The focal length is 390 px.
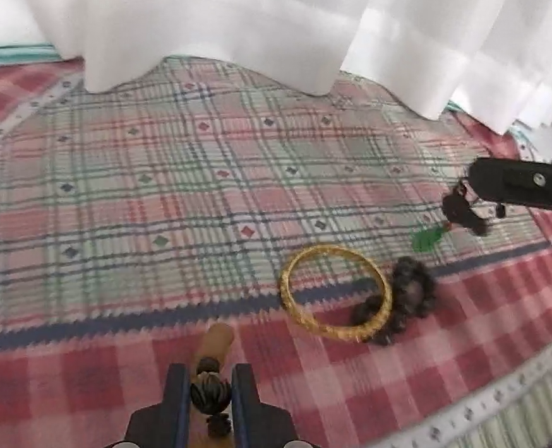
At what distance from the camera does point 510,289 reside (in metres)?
0.290

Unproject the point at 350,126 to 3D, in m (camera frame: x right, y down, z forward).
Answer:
(0.071, -0.091, 0.353)

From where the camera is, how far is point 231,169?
27.1cm

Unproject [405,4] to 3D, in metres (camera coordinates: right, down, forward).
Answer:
(0.151, -0.243, 0.367)

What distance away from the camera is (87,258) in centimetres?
19.3

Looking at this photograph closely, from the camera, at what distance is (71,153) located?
238 mm

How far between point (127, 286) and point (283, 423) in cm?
13.6

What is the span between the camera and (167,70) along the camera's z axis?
0.328 m

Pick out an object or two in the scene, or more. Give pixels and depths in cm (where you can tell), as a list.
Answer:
- plaid cloth (116, 212): 21.9 cm
- green pendant (429, 238)
- wooden bead bracelet (211, 394)
- gold bangle (335, 293)

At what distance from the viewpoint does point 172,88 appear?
1.020 feet

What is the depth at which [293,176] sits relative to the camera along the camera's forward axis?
0.285m

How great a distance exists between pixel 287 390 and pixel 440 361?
0.355 ft

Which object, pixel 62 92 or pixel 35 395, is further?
pixel 62 92

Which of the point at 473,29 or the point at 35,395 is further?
the point at 473,29

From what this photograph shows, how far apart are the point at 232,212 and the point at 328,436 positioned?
0.144 metres

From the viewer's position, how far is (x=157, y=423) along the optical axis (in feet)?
0.247

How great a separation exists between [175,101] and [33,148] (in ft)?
0.394

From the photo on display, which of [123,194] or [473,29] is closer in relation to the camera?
[123,194]
